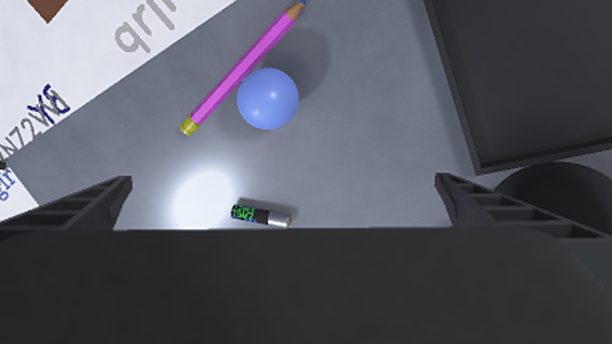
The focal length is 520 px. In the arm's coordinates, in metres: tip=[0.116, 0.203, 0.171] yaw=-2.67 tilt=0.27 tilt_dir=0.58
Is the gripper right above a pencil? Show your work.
Pencil: pixel (243, 67)
Going straight down, the gripper lands at: (367, 40)
Error right in the picture ≈ -0.079 m
Error up in the picture ≈ -0.020 m
Picture right, in the arm's axes = (cos(yaw), sin(yaw)) = (cos(-2.67), sin(-2.67)) = (-0.891, -0.454)
Picture up, in the arm's axes = (-sin(yaw), cos(yaw)) = (0.454, -0.891)
Move = error right * picture right + error up * picture up = -0.079 * (-0.891, -0.454) + (-0.020) * (0.454, -0.891) = (0.061, 0.054) m
Target = tip + move = (0.116, 0.203) + (0.061, 0.054) = (0.177, 0.257) m
Distance to move = sqrt(0.061^2 + 0.054^2) = 0.081 m
Lined up (within 0.02 m)? 0.081 >= 0.02, so no
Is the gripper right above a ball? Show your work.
Ball: pixel (267, 99)
Going straight down, the gripper lands at: (367, 40)
Error right in the picture ≈ -0.054 m
Error up in the picture ≈ -0.031 m
Picture right, in the arm's axes = (cos(yaw), sin(yaw)) = (cos(-2.67), sin(-2.67)) = (-0.891, -0.454)
Picture up, in the arm's axes = (-sin(yaw), cos(yaw)) = (0.454, -0.891)
Move = error right * picture right + error up * picture up = -0.054 * (-0.891, -0.454) + (-0.031) * (0.454, -0.891) = (0.034, 0.052) m
Target = tip + move = (0.116, 0.203) + (0.034, 0.052) = (0.150, 0.255) m
Distance to move = sqrt(0.034^2 + 0.052^2) = 0.062 m
Lined up (within 0.02 m)? 0.062 >= 0.02, so no
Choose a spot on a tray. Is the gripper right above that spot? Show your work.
Tray: pixel (563, 40)
Going straight down, the gripper lands at: (367, 40)
Error right in the picture ≈ 0.111 m
Error up in the picture ≈ 0.006 m
Picture right, in the arm's axes = (cos(yaw), sin(yaw)) = (cos(-2.67), sin(-2.67)) = (-0.891, -0.454)
Picture up, in the arm's axes = (-sin(yaw), cos(yaw)) = (0.454, -0.891)
Move = error right * picture right + error up * picture up = 0.111 * (-0.891, -0.454) + 0.006 * (0.454, -0.891) = (-0.096, -0.056) m
Target = tip + move = (0.116, 0.203) + (-0.096, -0.056) = (0.020, 0.147) m
Distance to move = sqrt((-0.096)^2 + (-0.056)^2) = 0.111 m
Lined up (within 0.02 m)? 0.111 >= 0.02, so no
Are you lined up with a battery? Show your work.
Battery: pixel (261, 216)
Going straight down, the gripper lands at: (367, 40)
Error right in the picture ≈ -0.071 m
Error up in the picture ≈ -0.133 m
Picture right, in the arm's axes = (cos(yaw), sin(yaw)) = (cos(-2.67), sin(-2.67)) = (-0.891, -0.454)
Picture up, in the arm's axes = (-sin(yaw), cos(yaw)) = (0.454, -0.891)
Move = error right * picture right + error up * picture up = -0.071 * (-0.891, -0.454) + (-0.133) * (0.454, -0.891) = (0.003, 0.151) m
Target = tip + move = (0.116, 0.203) + (0.003, 0.151) = (0.119, 0.354) m
Distance to move = sqrt(0.003^2 + 0.151^2) = 0.151 m
Lined up (within 0.02 m)? 0.151 >= 0.02, so no
